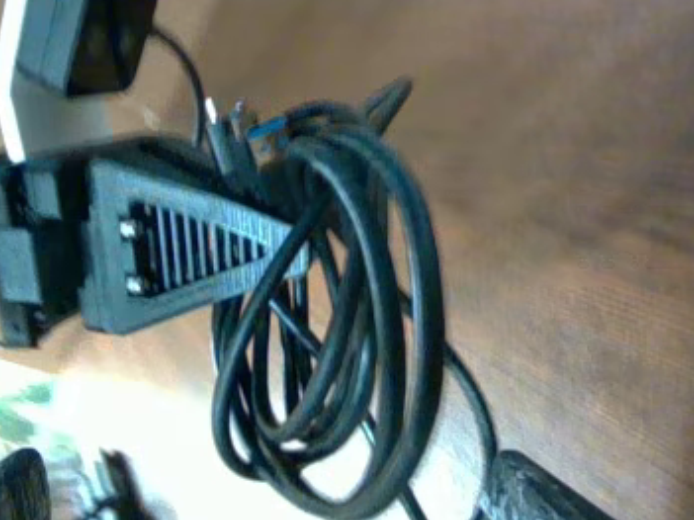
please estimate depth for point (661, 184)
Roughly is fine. about 10 in
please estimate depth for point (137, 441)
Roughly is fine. about 23 in
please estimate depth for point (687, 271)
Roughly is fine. about 10 in
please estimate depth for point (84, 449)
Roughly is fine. about 28 in
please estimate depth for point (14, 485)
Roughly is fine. about 3 in
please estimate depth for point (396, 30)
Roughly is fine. about 18 in
